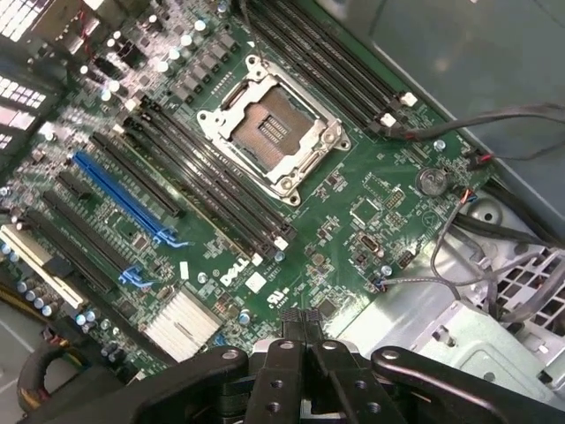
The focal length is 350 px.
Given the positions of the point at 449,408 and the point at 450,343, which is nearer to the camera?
the point at 449,408

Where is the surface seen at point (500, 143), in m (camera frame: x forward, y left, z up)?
(0.232, -0.148, 0.049)

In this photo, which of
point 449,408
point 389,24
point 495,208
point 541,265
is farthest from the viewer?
point 495,208

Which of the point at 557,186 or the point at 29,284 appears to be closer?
the point at 557,186

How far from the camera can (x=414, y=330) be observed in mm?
273

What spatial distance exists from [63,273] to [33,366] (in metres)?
0.067

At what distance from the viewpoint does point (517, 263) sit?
238 mm

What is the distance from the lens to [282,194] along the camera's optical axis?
0.261 m

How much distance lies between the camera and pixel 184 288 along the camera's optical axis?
0.272 meters

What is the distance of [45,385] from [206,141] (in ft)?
0.664

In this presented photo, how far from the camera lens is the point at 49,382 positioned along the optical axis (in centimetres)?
23.8

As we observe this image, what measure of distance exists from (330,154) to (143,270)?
173 millimetres

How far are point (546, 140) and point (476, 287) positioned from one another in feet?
0.405

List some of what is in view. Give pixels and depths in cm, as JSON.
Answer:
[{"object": "motherboard", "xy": [353, 191], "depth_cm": 26.3}]

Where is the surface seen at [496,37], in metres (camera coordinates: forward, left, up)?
(0.163, -0.102, 0.085)

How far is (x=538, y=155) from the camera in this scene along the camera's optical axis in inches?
8.45

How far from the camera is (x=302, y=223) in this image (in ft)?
0.875

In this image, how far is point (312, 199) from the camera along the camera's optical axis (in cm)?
26.5
